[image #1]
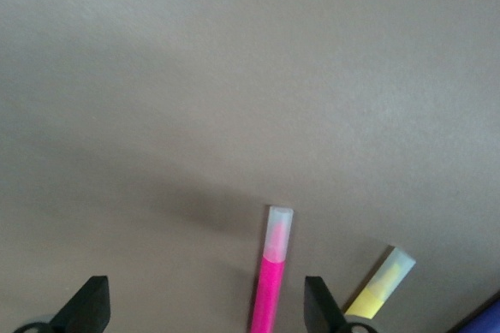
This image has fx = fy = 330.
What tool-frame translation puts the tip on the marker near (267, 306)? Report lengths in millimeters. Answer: Right: 38 millimeters, down: 39 millimeters, forward: 67 millimeters
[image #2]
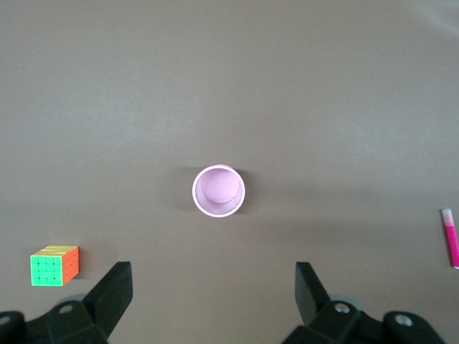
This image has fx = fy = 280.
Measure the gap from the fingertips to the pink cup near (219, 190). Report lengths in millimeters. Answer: ~407 millimeters
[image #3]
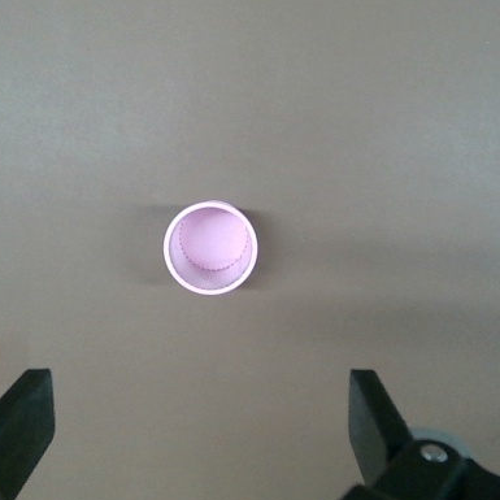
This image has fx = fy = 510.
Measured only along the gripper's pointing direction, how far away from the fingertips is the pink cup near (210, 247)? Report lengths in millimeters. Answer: ~414 millimeters
